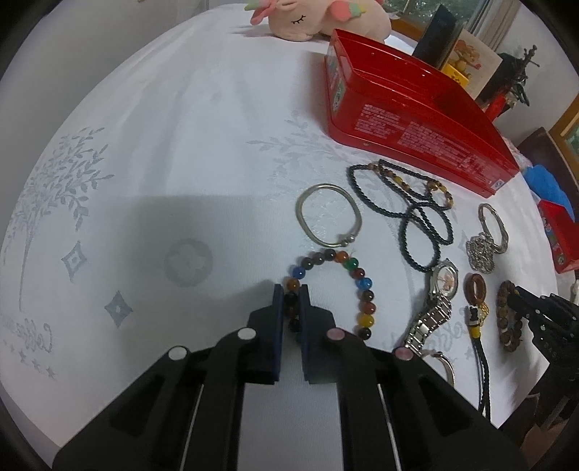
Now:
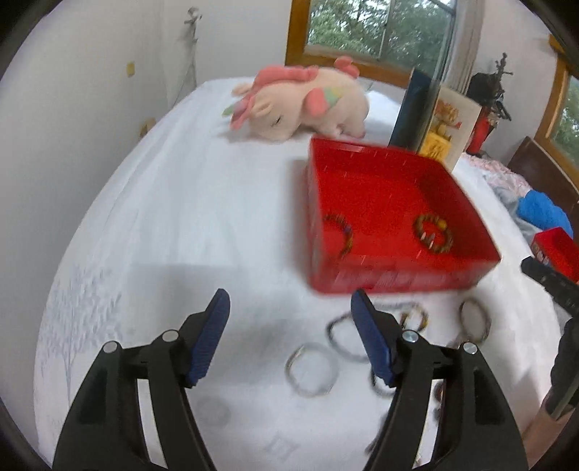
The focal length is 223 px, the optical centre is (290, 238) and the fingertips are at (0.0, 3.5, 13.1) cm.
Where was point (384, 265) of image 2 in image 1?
[411, 112]
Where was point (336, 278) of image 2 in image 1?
[360, 117]
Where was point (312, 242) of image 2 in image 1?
[333, 94]
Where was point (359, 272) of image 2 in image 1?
[384, 114]
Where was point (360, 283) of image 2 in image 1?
[384, 132]
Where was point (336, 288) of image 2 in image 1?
[358, 135]
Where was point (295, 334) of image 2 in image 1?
[310, 170]
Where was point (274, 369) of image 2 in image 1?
[283, 203]
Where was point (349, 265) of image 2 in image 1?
[375, 100]
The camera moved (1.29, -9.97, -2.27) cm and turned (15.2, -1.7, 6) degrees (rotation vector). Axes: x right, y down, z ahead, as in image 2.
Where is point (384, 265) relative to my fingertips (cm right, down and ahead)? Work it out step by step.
Same point in image 1: (411, 112)
Lens distortion: too large to triangulate
Depth ~ 17.9 cm
Right of the camera ~ 8.1 cm
Down from the camera ~ 2.3 cm
Offset = (right, down, depth) - fingertips = (8.1, 2.3, 17.9) - (0.0, 3.5, 13.1) = (8.1, -1.2, 4.8) cm
Between the fingers? no
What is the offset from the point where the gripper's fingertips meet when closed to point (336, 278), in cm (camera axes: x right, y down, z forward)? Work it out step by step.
Same point in image 1: (360, 117)
Lens distortion: too large to triangulate
Depth ~ 19.5 cm
Right of the camera = (x - centre x) * depth / focal length = (336 - 290) * 19.5 / 223 = 4.0 cm
Down from the camera = (y - centre y) * depth / focal length = (278 - 238) * 19.5 / 223 = 3.5 cm
Offset = (right, down, depth) - fingertips = (4.0, 3.5, 19.5) - (0.0, 3.5, 13.1) = (4.0, 0.0, 6.4) cm
Between the fingers? no
